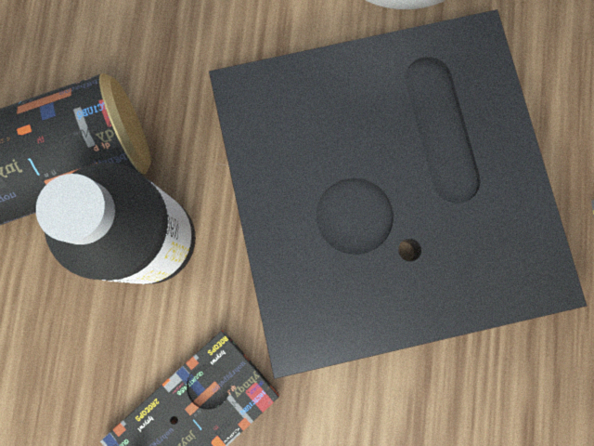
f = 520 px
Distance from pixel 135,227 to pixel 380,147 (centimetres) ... 17
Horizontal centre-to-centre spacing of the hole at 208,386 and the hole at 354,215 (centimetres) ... 14
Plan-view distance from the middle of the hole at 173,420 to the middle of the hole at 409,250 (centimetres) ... 18
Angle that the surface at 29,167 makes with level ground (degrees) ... 32
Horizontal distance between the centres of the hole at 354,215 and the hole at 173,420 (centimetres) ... 17
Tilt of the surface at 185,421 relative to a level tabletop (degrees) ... 0
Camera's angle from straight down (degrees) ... 8
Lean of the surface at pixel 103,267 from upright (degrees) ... 35
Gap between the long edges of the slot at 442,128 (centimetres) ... 3
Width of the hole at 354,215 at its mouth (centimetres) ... 5
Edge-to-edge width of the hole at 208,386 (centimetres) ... 3
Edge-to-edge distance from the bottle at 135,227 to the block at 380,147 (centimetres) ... 3
